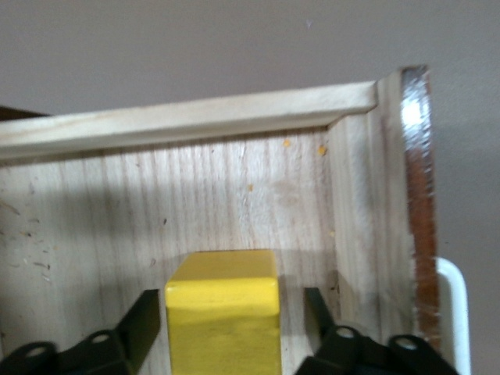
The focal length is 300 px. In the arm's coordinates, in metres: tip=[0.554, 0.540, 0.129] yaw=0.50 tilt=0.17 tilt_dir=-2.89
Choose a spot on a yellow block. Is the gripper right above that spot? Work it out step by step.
Yellow block: at (221, 294)
Going straight down, the gripper lands at: (232, 298)
Error right in the picture: about 0.004 m
Error up in the picture: about 0.017 m
Picture right, in the arm's axes = (cos(yaw), sin(yaw)) = (cos(0.50), sin(0.50)) = (0.878, 0.479)
Picture up, in the arm's axes = (-sin(yaw), cos(yaw)) = (-0.479, 0.878)
Move = error right * picture right + error up * picture up = 0.004 * (0.878, 0.479) + 0.017 * (-0.479, 0.878) = (-0.005, 0.017) m
Target = tip + move = (0.554, 0.540) + (-0.005, 0.017) = (0.549, 0.557) m
Distance to move = sqrt((-0.005)^2 + 0.017^2) = 0.018 m
Lined up (within 0.02 m)? 0.018 < 0.02, so yes
